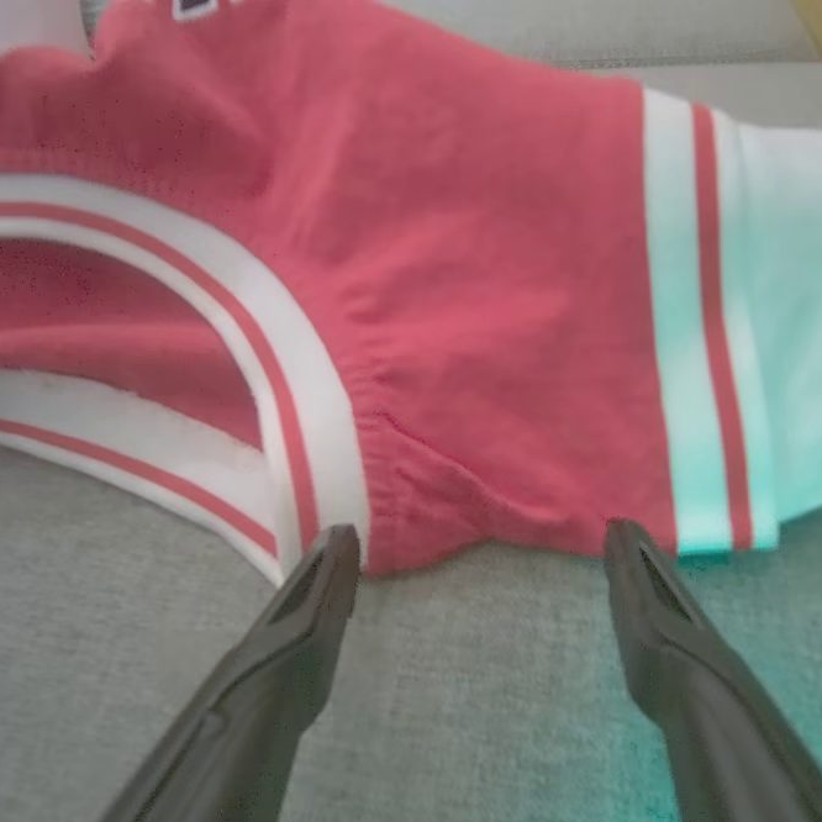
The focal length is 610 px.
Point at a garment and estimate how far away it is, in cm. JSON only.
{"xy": [326, 269], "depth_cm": 13.3}
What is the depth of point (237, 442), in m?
0.141
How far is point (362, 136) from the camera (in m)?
0.131
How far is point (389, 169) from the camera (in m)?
0.131
